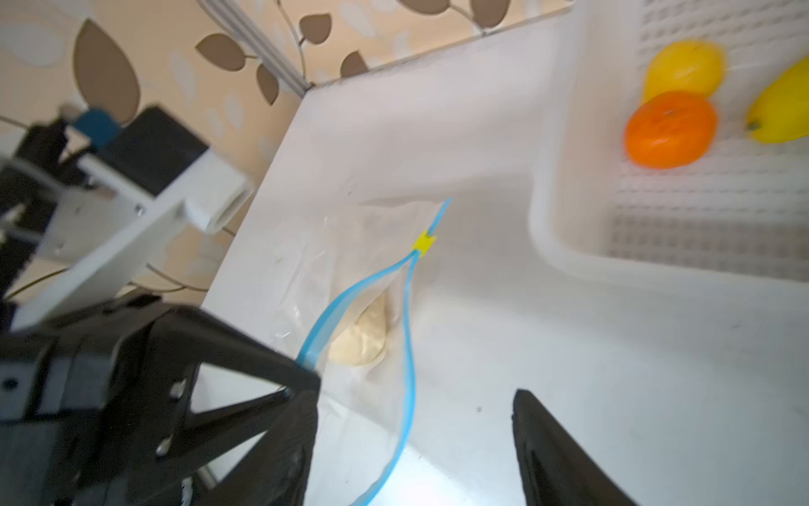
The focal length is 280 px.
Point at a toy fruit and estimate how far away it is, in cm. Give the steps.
Pixel: (670, 132)
Edges: (661, 94), (679, 166)
Size in the image = sqrt((679 - 661)**2 + (166 - 94)**2) = 74 px
Physical size ~ 6.1 cm
Depth = focal length * physical size / size in the image = 280 * 6.1 / 74 = 23.1 cm
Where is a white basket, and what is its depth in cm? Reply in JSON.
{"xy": [700, 229], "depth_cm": 22.6}
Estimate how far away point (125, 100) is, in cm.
52.5
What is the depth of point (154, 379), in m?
0.111
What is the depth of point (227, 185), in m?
0.126
